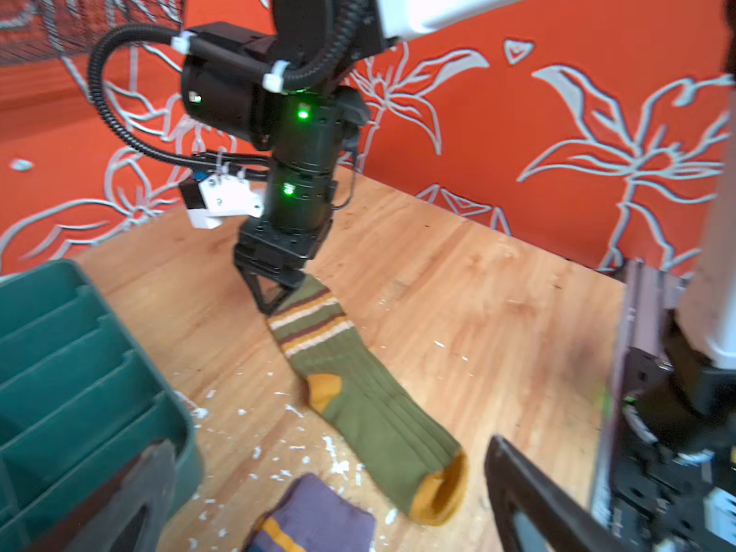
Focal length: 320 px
<question>Is the purple sock @ (x=312, y=523) within a radius of 6 inches around the gripper fingertips?</question>
<answer>nope</answer>
